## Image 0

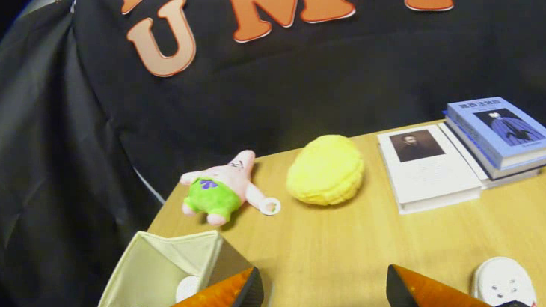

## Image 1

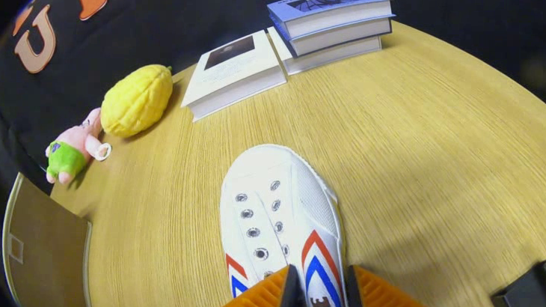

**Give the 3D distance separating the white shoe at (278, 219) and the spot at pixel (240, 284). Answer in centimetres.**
5.5

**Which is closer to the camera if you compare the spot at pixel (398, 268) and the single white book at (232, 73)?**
spot at pixel (398, 268)

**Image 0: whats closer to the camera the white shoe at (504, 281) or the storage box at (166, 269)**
white shoe

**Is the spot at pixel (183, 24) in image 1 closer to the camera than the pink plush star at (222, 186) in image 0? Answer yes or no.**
no

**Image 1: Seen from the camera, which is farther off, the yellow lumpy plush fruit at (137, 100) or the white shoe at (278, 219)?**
yellow lumpy plush fruit

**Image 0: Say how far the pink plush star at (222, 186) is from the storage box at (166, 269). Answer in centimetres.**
23.0

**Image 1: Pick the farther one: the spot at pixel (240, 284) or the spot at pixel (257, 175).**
spot at pixel (257, 175)

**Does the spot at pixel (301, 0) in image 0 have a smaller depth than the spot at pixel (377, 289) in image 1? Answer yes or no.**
no

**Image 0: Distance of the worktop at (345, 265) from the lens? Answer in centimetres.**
32.4

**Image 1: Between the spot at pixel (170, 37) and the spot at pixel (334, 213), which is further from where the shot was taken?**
spot at pixel (170, 37)

